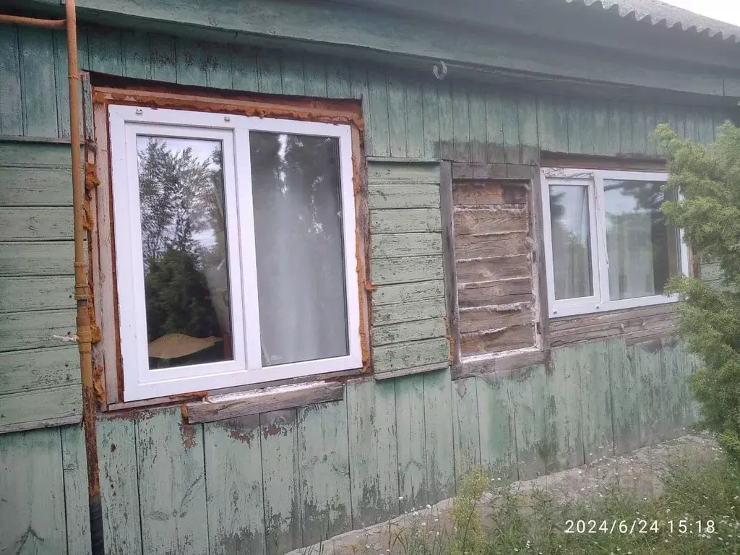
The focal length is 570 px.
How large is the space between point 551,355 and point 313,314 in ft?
6.19

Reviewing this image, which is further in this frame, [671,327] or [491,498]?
[671,327]

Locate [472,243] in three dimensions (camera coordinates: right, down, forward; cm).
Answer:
(70, -23, 389)

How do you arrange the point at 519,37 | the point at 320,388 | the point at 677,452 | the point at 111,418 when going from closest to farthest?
the point at 111,418 → the point at 320,388 → the point at 519,37 → the point at 677,452

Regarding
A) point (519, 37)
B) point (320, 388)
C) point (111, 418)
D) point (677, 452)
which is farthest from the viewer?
point (677, 452)

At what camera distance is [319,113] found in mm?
3209

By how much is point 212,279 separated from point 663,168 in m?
4.02

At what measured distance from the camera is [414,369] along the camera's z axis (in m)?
3.44

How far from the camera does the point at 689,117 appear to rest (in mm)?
5086

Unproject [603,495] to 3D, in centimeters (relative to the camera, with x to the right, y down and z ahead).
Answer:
(143, 133, 348)

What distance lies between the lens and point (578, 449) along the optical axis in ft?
13.9

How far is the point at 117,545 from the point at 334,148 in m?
2.30

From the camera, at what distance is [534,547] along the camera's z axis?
9.37 feet

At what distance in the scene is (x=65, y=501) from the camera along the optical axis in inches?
97.8

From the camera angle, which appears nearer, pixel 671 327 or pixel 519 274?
pixel 519 274

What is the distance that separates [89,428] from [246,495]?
101 cm

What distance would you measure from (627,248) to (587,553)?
2840 mm

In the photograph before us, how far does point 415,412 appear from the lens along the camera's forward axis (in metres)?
3.48

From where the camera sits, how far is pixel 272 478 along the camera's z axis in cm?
300

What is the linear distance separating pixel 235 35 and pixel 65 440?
6.73 ft

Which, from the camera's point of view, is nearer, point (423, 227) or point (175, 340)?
point (175, 340)

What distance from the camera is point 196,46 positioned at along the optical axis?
9.41ft

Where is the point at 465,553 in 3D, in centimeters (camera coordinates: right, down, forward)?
(45, 130, 269)
